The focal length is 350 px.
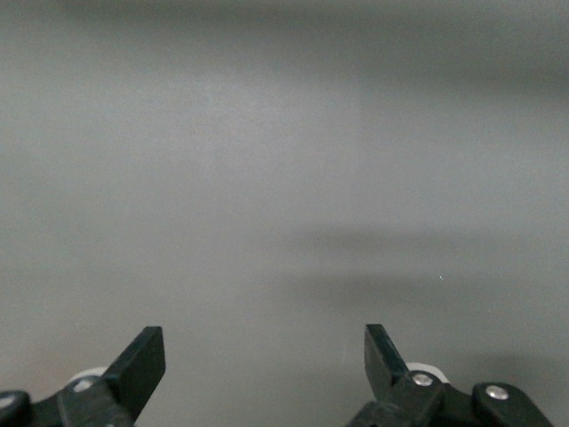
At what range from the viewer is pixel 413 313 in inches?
20.45

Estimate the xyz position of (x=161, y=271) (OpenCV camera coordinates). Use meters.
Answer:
(-0.191, 0.082, 0.520)

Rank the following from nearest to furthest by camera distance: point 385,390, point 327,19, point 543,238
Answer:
point 385,390, point 327,19, point 543,238

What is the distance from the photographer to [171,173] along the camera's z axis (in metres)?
0.49

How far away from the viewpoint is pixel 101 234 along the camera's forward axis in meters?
0.51

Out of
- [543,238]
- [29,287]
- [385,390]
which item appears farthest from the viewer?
[29,287]

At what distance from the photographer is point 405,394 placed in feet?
0.33

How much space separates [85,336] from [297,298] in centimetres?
34.2

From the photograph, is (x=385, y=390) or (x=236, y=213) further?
(x=236, y=213)

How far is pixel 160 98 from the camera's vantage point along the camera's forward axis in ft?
1.57

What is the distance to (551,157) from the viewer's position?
0.48m

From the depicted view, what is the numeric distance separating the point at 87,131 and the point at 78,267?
0.673 ft

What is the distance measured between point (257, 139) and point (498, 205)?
356 millimetres

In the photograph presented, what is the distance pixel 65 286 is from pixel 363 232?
462 mm

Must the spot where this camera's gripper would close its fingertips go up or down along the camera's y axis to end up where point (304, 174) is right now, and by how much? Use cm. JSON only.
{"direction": "up", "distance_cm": 12.3}

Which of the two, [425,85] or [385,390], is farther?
[425,85]

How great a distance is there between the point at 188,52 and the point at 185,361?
1.515 feet

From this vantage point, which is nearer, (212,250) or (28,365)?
(212,250)

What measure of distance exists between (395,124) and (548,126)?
8.30 inches

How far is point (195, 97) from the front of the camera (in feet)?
1.56

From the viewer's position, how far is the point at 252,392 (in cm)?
55.0

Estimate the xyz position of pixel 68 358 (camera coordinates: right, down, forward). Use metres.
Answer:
(-0.353, 0.228, 0.549)

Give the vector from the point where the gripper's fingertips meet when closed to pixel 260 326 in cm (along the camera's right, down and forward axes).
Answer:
(-3.0, 10.5, 36.6)

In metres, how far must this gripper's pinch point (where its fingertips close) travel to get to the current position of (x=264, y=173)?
0.35

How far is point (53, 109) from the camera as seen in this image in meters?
0.48

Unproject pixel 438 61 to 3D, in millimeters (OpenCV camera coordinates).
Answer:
(204, -210, 461)

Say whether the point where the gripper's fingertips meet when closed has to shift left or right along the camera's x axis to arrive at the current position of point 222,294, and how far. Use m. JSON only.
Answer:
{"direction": "left", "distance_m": 0.088}
